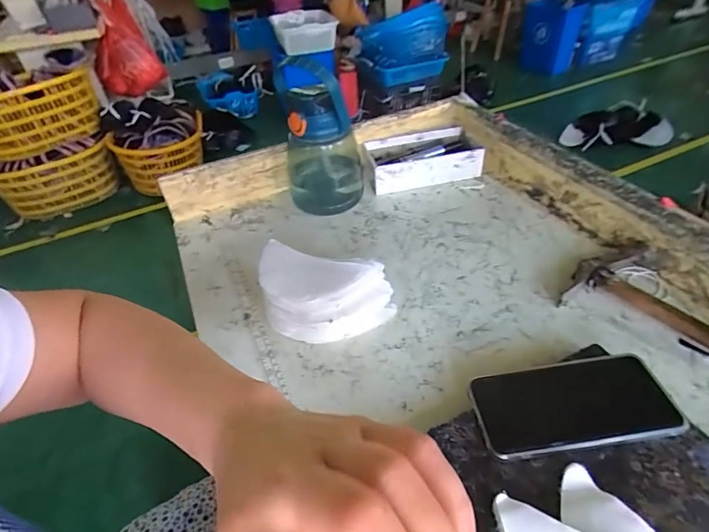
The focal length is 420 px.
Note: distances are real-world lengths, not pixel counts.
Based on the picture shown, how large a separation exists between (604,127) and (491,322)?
2181 millimetres

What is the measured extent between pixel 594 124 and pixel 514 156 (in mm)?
1907

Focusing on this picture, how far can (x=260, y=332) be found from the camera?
0.495 metres

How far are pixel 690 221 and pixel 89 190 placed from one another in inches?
96.60

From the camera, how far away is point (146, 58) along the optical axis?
7.942ft

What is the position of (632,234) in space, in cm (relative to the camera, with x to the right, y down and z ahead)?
(35.7, -4.0, 54.0)

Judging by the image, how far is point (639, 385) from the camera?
0.369 metres

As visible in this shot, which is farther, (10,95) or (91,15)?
(91,15)

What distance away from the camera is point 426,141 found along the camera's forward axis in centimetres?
74.9

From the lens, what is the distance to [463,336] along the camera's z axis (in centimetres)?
47.1

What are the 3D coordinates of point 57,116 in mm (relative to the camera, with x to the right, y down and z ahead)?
(-1374, -692, 1946)

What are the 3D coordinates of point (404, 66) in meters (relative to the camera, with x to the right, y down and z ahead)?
(0.296, -1.191, 2.520)

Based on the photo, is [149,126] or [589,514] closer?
[589,514]

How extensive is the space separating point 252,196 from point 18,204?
6.698 ft

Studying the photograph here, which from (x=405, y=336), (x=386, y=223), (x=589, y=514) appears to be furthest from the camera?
(x=386, y=223)

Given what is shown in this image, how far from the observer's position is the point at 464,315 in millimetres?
493

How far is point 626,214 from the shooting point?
536 millimetres

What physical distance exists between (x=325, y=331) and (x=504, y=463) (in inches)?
8.41

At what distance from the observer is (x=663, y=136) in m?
2.155

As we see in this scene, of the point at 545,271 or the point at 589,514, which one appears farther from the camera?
the point at 545,271

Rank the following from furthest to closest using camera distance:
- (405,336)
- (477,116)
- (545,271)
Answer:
(477,116) > (545,271) > (405,336)

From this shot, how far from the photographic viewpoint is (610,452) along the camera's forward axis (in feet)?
1.126

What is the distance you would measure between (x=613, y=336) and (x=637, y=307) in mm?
51
